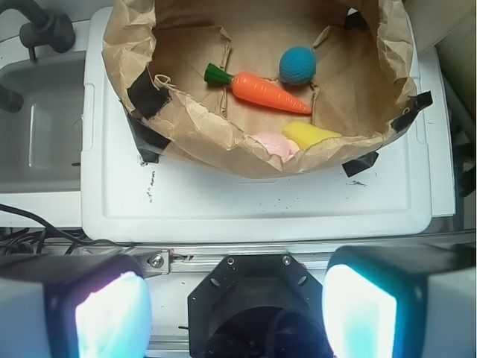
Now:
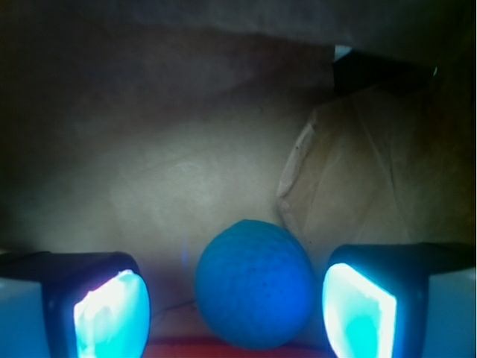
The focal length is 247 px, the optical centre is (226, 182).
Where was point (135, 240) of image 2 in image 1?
[259, 50]
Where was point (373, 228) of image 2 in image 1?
[340, 76]
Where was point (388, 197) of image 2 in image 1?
[350, 68]
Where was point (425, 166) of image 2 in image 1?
[366, 59]
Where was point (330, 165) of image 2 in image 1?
[333, 49]
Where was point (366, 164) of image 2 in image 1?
[345, 54]
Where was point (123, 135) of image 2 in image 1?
[267, 16]
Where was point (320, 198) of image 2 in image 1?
[325, 58]
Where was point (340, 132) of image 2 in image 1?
[340, 40]
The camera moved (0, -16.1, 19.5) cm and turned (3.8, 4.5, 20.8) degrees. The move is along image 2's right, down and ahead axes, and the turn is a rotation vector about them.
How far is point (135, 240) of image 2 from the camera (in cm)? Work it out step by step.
In image 1: (259, 50)
Lens distortion: small
Corrected for the turn = (259, 50) rotated by (-3.8, -4.5, -20.8) degrees = (195, 71)
Shift in y = 71 - 240 = -169 px
Pixels from centre = 71 - 182 = -111 px
Depth = (focal length * move down - pixels from centre * move ahead) / shift = (247 * (-16.1) - (-111) * 19.5) / (-169) = (-3976.7 - (-2164.5)) / (-169) = -1812.2 / (-169) = 10.7 cm
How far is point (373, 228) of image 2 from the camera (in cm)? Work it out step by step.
In image 1: (340, 76)
Lens distortion: small
Corrected for the turn = (340, 76) rotated by (-3.8, -4.5, -20.8) degrees = (276, 69)
Shift in y = 69 - 228 = -159 px
Pixels from centre = 69 - 182 = -113 px
Depth = (focal length * move down - pixels from centre * move ahead) / shift = (247 * (-16.1) - (-113) * 19.5) / (-159) = (-3976.7 - (-2203.5)) / (-159) = -1773.2 / (-159) = 11.2 cm
